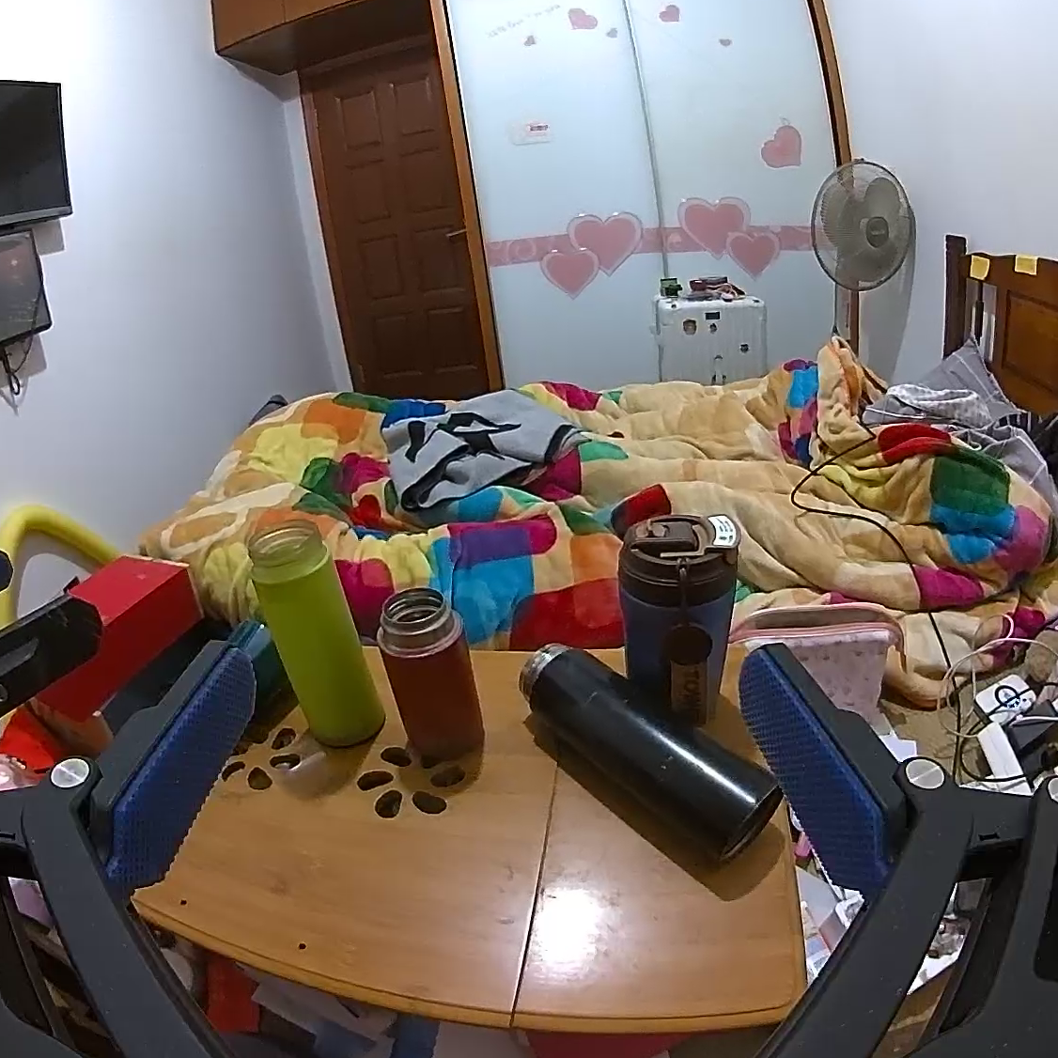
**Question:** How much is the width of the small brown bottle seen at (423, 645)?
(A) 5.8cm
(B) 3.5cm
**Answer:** A

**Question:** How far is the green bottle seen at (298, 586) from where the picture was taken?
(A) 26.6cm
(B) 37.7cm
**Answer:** B

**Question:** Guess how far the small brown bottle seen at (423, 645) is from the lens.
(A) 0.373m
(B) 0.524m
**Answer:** A

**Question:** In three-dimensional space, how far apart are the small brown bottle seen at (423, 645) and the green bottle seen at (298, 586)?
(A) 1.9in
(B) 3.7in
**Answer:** B

